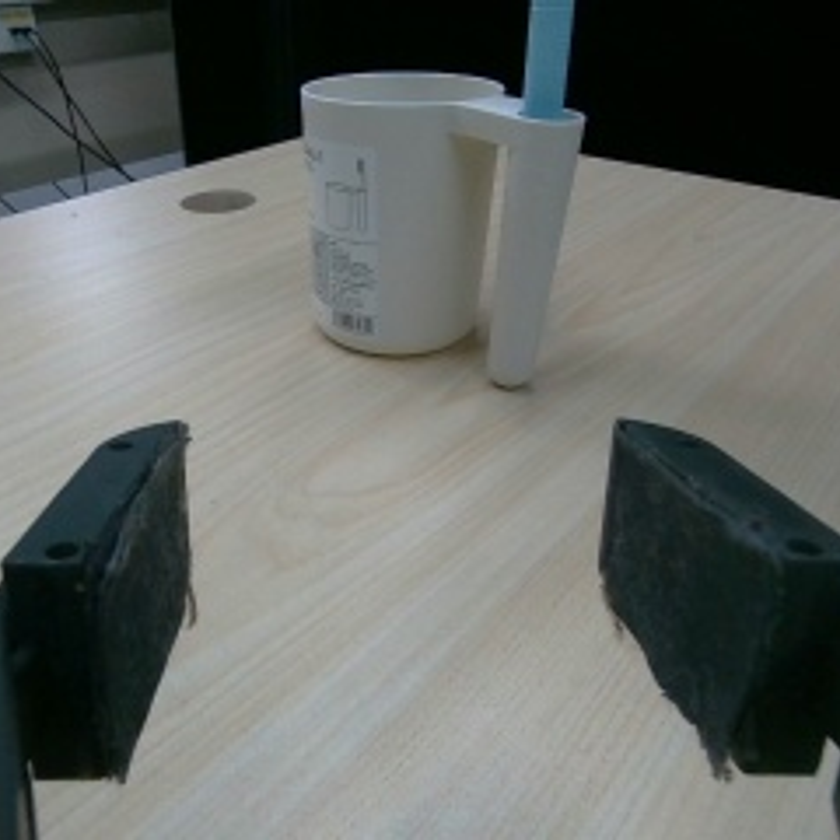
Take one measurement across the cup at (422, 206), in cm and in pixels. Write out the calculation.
Physical size ≈ 11.2 cm
Opposite edges: (395, 351), (448, 76)
Size in pixels = sqrt((448 - 395)^2 + (351 - 76)^2) = 280 px
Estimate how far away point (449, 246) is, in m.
0.28
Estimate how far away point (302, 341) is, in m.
0.32
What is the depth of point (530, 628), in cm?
18.9
